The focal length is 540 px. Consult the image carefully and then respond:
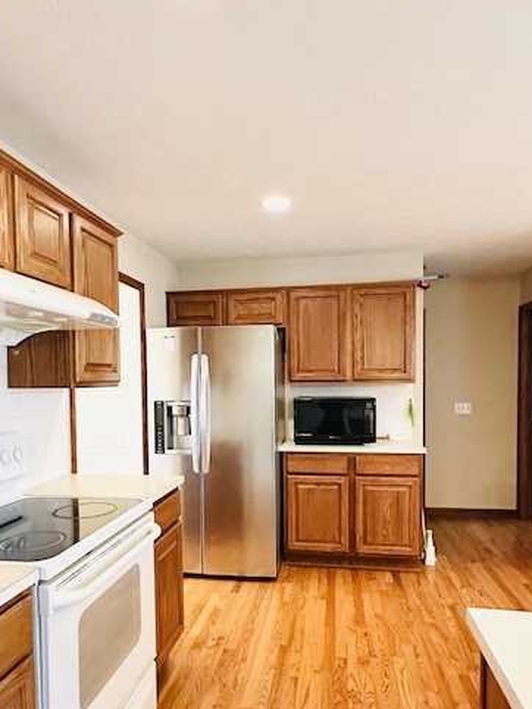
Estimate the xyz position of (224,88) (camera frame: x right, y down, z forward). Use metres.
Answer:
(-0.15, -0.89, 1.90)

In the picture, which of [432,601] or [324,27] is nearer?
[324,27]

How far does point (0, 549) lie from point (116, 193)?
1963mm

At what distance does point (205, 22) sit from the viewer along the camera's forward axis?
1.55m

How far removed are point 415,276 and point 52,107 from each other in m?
2.96

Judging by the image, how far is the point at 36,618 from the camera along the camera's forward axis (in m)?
1.32

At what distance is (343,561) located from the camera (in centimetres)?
393

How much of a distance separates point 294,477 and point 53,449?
188 centimetres

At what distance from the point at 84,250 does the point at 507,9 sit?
171 cm

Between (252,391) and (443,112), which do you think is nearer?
(443,112)

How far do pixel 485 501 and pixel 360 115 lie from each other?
4211 millimetres

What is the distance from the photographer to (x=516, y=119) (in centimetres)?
219

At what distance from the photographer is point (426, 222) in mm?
3531

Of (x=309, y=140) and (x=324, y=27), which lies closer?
(x=324, y=27)

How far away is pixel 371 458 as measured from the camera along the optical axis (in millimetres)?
3835

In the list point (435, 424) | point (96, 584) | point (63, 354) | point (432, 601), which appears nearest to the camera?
point (96, 584)

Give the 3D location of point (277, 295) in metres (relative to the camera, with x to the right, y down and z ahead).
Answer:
(0.07, -0.44, 4.25)

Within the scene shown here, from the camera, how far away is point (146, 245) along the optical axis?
3919 millimetres

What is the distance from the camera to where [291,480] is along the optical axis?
3905 millimetres

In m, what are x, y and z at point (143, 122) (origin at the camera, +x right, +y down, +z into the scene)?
(-0.48, -0.88, 2.14)

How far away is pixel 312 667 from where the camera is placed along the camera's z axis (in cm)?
249

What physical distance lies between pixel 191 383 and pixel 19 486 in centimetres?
164

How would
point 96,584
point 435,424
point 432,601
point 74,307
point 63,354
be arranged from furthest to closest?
point 435,424
point 432,601
point 63,354
point 74,307
point 96,584
